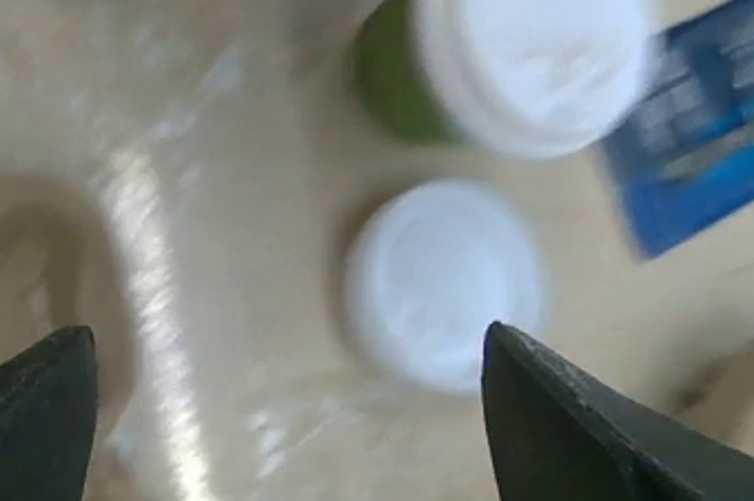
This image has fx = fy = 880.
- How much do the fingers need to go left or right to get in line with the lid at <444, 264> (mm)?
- right by 66 millimeters
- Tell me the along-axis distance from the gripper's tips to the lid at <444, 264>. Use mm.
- approx. 157 millimeters
